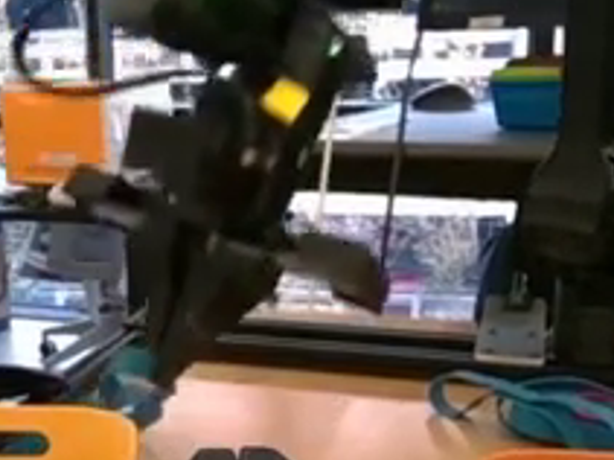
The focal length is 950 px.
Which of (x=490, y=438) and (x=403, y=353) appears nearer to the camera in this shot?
(x=490, y=438)

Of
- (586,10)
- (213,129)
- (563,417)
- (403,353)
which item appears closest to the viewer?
(213,129)

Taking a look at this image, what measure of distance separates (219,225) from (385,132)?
26.14 inches

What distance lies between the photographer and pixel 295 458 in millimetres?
589

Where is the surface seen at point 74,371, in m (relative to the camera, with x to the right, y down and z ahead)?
(-0.177, 0.106, 0.690)

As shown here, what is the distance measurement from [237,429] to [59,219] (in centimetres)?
151.0

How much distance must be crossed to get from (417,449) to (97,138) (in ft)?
5.580

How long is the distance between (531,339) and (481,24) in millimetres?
448

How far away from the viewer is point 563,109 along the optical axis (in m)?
0.715

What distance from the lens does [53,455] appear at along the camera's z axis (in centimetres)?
44.8

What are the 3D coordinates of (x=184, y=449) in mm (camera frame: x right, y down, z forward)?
(-80, 142, 593)

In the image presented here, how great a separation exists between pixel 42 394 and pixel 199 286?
20.9 cm

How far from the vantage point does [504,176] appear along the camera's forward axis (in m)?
1.056

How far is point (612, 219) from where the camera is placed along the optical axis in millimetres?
705

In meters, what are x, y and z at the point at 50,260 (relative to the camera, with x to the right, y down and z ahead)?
(-0.869, 0.101, 3.098)

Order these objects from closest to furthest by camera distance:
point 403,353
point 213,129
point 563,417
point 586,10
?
1. point 213,129
2. point 563,417
3. point 586,10
4. point 403,353

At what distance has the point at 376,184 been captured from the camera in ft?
3.587

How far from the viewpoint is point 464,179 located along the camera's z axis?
106.9 cm

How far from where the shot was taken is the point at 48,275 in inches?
126.57

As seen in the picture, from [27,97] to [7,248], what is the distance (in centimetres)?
134.9

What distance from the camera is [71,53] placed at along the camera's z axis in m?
3.549
